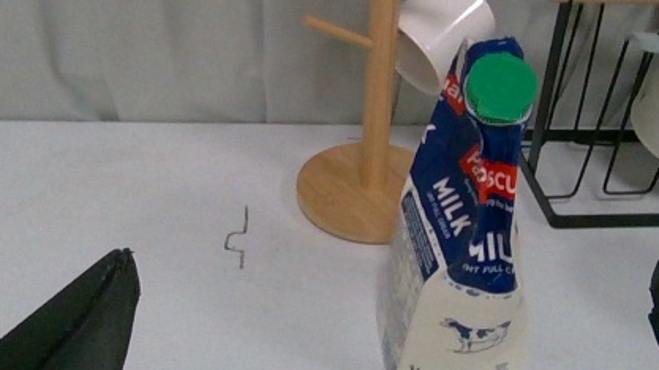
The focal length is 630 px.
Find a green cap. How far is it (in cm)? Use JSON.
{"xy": [500, 81], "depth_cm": 28.1}
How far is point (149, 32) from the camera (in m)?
0.554
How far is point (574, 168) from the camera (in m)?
0.572
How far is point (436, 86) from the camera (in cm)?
48.4
